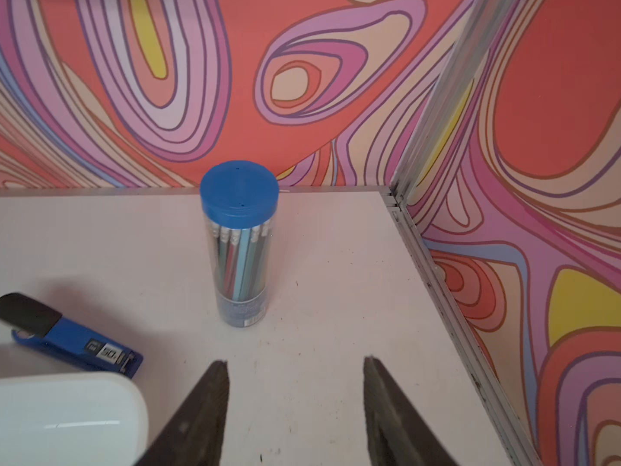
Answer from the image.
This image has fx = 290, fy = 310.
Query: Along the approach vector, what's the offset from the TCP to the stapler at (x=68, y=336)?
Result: Around 151 mm forward.
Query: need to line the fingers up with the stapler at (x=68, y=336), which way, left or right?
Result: The stapler at (x=68, y=336)? left.
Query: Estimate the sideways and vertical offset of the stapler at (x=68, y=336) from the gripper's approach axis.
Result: It's 241 mm left and 157 mm down.
